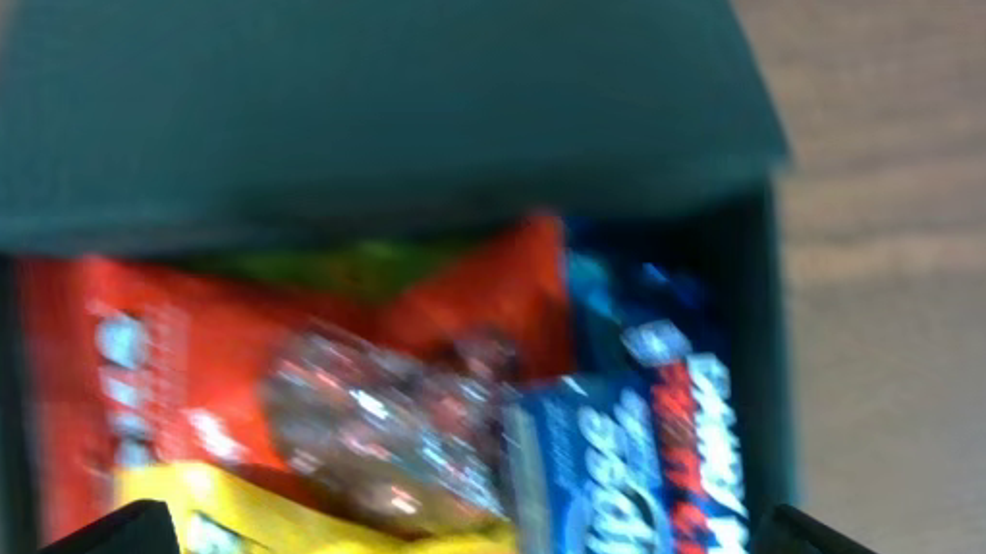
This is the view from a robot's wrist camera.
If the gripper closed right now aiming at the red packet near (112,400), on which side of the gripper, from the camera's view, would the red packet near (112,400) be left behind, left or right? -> left
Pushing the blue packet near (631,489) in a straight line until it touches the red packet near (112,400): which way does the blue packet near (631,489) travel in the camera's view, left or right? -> left
